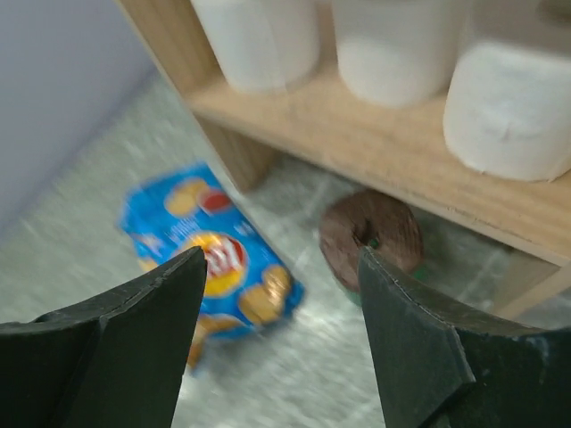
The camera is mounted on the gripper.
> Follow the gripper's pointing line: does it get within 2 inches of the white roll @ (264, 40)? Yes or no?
Yes.
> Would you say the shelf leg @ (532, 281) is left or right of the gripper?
Right.
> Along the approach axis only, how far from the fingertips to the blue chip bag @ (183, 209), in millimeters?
Around 255 millimeters.
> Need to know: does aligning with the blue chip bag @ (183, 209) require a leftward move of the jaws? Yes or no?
Yes.
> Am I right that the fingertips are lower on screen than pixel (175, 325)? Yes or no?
No.
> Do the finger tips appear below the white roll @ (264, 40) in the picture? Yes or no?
Yes.
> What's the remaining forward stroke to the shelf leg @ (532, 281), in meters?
Around 0.066 meters.
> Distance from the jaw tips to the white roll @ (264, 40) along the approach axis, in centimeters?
Around 23.3 centimeters.
